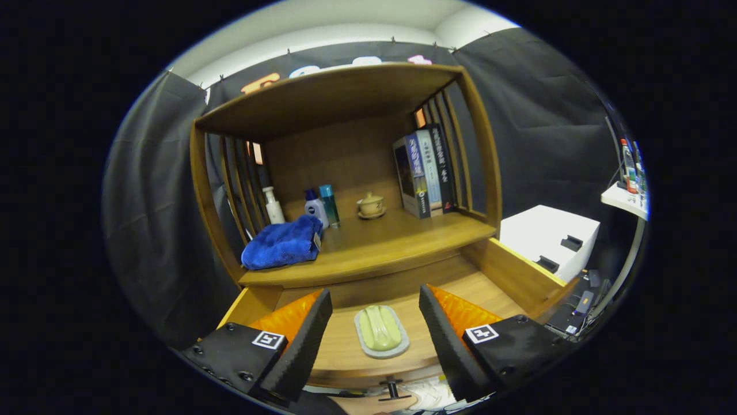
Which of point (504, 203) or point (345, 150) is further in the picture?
point (504, 203)

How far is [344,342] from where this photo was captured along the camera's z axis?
0.255 m

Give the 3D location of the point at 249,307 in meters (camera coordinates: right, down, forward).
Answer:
(-0.253, 0.214, 0.273)

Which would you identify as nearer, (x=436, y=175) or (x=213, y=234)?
(x=213, y=234)

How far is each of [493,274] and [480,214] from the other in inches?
6.30

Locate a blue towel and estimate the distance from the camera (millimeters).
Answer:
(282, 245), 344 millimeters

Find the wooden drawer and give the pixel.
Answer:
(518,271)

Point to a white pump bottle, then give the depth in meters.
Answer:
(273, 206), 0.525 meters

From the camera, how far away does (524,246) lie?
1.399ft

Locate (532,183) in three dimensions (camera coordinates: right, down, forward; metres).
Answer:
(1.020, -0.237, 0.873)

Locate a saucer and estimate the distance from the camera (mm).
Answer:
(373, 216), 584 mm

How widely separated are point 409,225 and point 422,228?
46 millimetres

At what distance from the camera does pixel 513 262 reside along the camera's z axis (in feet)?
0.838

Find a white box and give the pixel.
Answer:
(550, 239)

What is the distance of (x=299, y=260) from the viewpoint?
35.8cm

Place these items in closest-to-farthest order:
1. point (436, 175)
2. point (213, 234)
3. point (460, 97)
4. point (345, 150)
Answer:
1. point (213, 234)
2. point (436, 175)
3. point (345, 150)
4. point (460, 97)

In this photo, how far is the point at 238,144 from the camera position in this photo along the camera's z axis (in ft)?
1.314

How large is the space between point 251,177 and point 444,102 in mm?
583

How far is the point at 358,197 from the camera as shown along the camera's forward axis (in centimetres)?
66.2

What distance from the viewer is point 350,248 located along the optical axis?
40.2cm

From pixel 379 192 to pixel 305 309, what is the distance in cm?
58.6

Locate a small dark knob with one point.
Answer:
(392, 390)

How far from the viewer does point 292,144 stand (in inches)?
23.06
